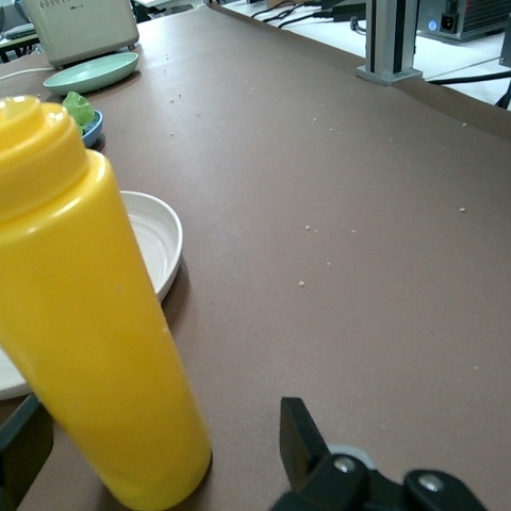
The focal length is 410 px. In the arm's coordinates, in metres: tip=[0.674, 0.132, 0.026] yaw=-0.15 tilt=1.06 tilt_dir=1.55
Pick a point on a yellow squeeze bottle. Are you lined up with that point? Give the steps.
Yellow squeeze bottle: at (26, 228)
Where the gripper would land if it went straight down: (170, 407)
Error right in the picture ~ 0.001 m
Error up in the picture ~ -0.025 m, after correcting for the viewing angle (in raw pixels, the point is above the landing spot)
Picture right, in the arm's axes = (cos(yaw), sin(yaw)) = (cos(-0.15), sin(-0.15)) = (0.989, -0.149)
Picture up, in the arm's axes = (-sin(yaw), cos(yaw)) = (0.149, 0.989)
Move = error right * picture right + error up * picture up = 0.001 * (0.989, -0.149) + (-0.025) * (0.149, 0.989) = (-0.003, -0.025) m
Target = tip + move = (0.674, 0.132) + (-0.003, -0.025) = (0.671, 0.107) m
Length of the move = sqrt((-0.003)**2 + (-0.025)**2) = 0.025 m
Lined up (within 0.02 m)? 0.025 >= 0.02, so no
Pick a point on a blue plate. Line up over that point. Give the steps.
Blue plate: at (94, 128)
Where the gripper would land if it went straight down: (170, 407)
Error right in the picture ~ -0.112 m
Error up in the picture ~ 0.405 m
Picture right, in the arm's axes = (cos(yaw), sin(yaw)) = (cos(-0.15), sin(-0.15)) = (0.989, -0.149)
Picture up, in the arm's axes = (-sin(yaw), cos(yaw)) = (0.149, 0.989)
Move = error right * picture right + error up * picture up = -0.112 * (0.989, -0.149) + 0.405 * (0.149, 0.989) = (-0.050, 0.417) m
Target = tip + move = (0.674, 0.132) + (-0.050, 0.417) = (0.624, 0.549) m
Length of the move = sqrt((-0.050)**2 + 0.417**2) = 0.420 m
Lined up already (within 0.02 m)? 0.420 >= 0.02, so no
